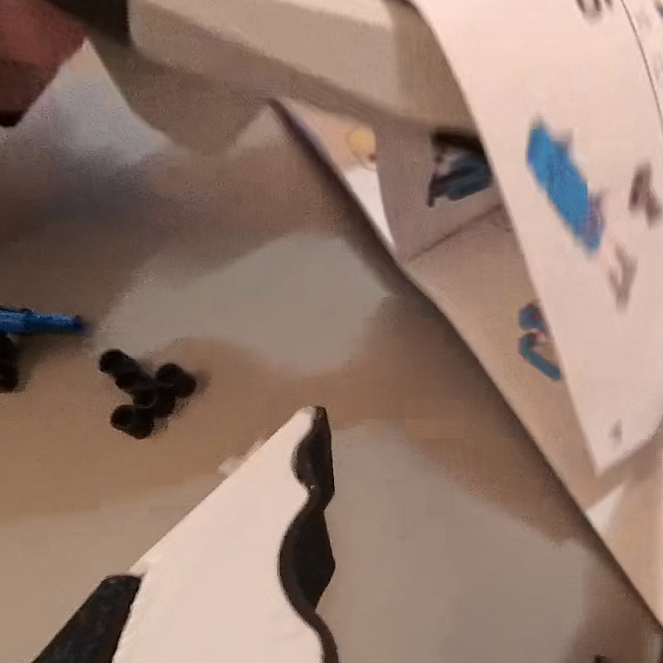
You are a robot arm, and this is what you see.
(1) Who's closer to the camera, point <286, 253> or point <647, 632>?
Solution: Should be point <647, 632>.
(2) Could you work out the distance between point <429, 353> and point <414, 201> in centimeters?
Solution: My estimate is 3.9 cm.
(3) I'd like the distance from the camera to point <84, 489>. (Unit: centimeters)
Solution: I'd estimate 20.7 cm.
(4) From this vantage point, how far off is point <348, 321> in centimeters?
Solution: Roughly 20.4 cm from the viewpoint.
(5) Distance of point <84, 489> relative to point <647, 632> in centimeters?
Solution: Close to 15.6 cm.
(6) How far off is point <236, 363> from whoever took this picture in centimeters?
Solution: 21.0 cm or so.
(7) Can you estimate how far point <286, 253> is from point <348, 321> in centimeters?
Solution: Just about 3.1 cm.
